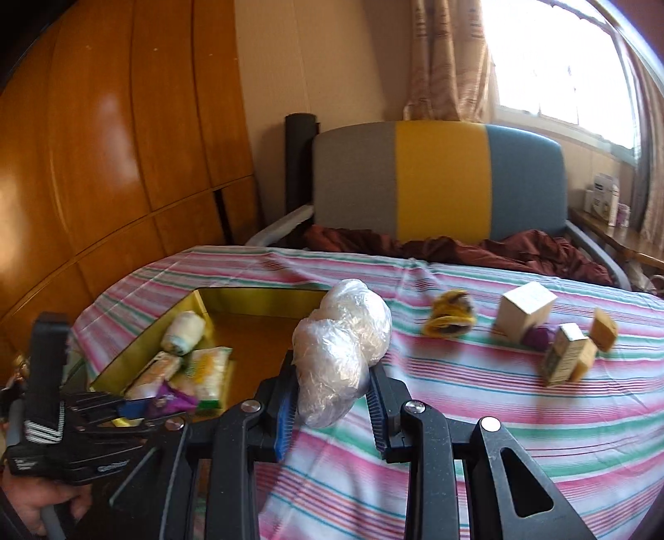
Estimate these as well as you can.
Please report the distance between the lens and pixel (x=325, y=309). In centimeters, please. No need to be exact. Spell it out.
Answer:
eleven centimetres
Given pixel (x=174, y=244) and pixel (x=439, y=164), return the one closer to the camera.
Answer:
pixel (x=439, y=164)
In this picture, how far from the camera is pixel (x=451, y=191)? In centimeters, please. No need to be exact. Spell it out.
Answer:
eighty-three centimetres
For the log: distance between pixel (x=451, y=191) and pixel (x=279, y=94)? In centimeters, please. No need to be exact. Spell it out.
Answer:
one hundred five centimetres
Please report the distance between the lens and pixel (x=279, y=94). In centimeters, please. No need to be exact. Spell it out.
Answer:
one hundred eight centimetres
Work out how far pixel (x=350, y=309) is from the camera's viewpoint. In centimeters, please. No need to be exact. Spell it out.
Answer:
ten centimetres
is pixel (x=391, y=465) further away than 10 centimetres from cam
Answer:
yes
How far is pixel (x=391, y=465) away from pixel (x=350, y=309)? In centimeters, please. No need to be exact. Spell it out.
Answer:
sixteen centimetres
